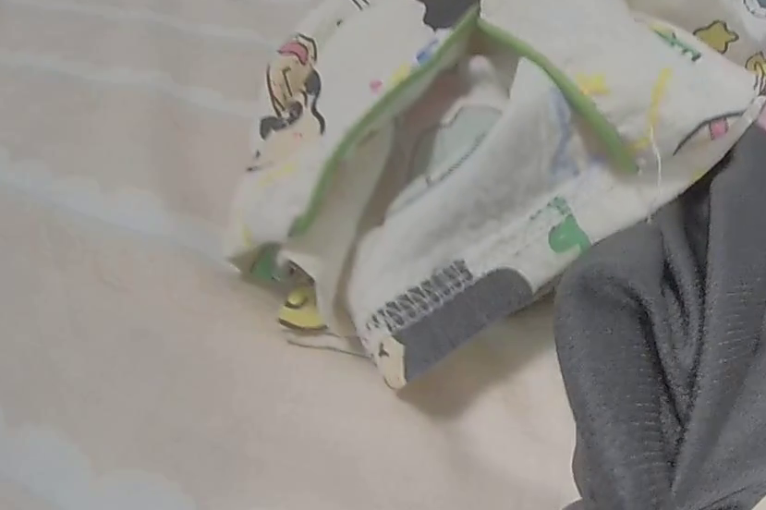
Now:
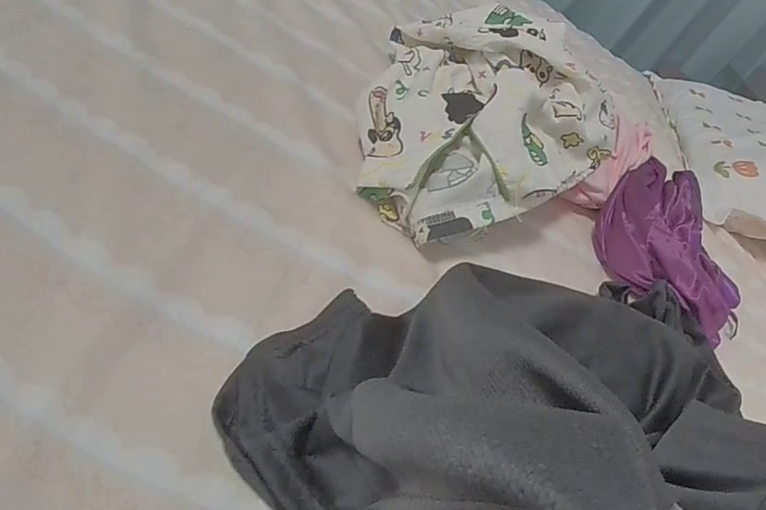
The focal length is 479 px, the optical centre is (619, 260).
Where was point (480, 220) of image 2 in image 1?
[549, 258]
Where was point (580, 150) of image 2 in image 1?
[738, 55]
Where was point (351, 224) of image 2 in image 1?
[199, 368]
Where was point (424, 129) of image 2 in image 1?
[378, 75]
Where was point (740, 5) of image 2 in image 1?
out of view
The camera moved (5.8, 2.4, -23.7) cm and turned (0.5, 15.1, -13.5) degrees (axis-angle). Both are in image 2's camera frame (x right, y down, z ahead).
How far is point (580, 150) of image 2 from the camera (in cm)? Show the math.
In image 1: (738, 55)
Lens distortion: too large to triangulate
Depth by eye ≈ 46.1 cm
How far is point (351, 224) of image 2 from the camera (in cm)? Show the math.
In image 1: (199, 368)
Lens distortion: too large to triangulate
Depth by eye ≈ 29.6 cm
